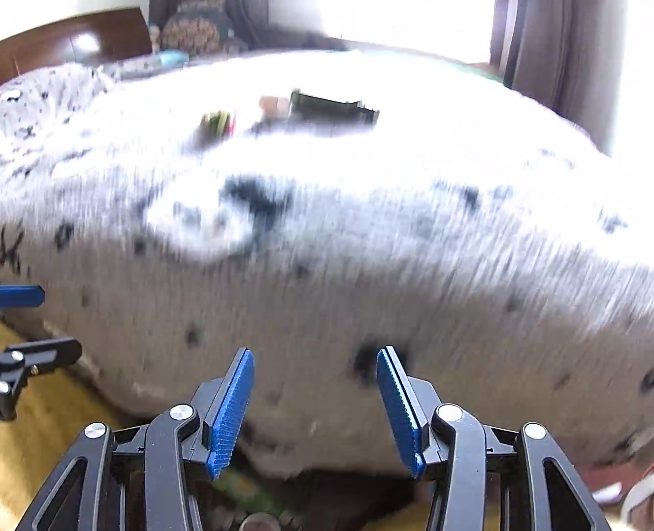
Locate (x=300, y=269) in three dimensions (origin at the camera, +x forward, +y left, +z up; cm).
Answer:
(15.1, 1.3, -0.2)

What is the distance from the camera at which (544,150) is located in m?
0.348

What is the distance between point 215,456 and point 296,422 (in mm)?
133

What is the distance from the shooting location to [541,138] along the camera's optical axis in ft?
1.311

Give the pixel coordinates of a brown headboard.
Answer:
[33, 51]

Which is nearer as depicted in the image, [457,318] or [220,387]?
[220,387]

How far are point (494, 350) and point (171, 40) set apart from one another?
2.029 meters

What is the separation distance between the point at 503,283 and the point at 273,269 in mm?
121

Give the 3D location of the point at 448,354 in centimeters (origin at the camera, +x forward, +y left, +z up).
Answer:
(13.8, -6.1, -4.3)

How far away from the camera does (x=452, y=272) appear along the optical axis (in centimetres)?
14.6

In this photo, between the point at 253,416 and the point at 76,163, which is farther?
the point at 76,163

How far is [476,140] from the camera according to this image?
31.2cm

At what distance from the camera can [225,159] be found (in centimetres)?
22.6

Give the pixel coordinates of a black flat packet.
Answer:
(336, 108)

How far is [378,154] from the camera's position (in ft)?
0.786

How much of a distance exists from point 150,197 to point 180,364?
0.388 feet

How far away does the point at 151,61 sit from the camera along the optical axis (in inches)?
39.64

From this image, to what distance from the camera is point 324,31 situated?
1.396 meters

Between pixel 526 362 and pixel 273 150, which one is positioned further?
pixel 273 150
